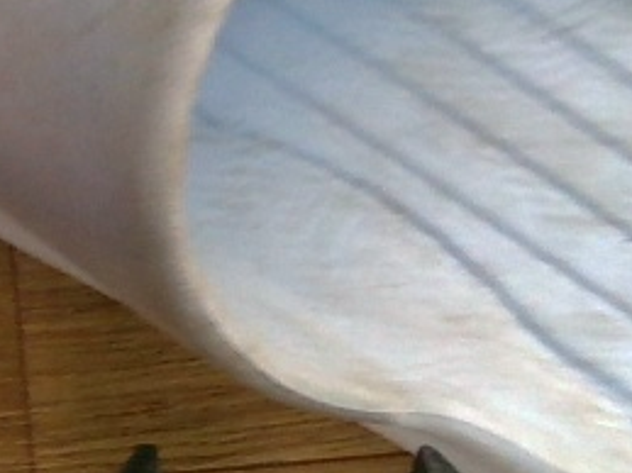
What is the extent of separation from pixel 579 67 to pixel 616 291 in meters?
0.027

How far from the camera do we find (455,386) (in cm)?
10.8

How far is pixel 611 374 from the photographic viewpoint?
0.114 meters

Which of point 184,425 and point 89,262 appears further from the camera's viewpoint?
point 184,425

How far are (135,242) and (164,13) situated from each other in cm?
1.8

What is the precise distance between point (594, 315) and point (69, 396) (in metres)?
0.066

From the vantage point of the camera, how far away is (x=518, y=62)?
0.397ft

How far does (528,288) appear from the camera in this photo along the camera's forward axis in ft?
0.378

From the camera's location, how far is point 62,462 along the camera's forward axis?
0.123 m

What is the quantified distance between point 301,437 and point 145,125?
0.067m

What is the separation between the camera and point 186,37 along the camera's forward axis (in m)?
0.068

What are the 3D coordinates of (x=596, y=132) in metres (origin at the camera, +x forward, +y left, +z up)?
(0.120, -0.033, 0.012)

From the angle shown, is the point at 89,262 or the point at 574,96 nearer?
the point at 89,262

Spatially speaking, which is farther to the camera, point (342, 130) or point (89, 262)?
point (342, 130)

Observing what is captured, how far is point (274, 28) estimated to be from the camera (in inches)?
4.68

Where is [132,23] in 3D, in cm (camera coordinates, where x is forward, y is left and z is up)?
(6.9, 1.3, 1.5)

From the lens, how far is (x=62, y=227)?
0.271 ft

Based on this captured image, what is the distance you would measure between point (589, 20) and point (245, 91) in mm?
43

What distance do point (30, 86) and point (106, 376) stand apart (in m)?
0.059

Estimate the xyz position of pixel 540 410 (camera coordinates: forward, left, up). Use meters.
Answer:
(0.110, -0.024, -0.019)

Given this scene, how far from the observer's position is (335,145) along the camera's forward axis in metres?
0.117
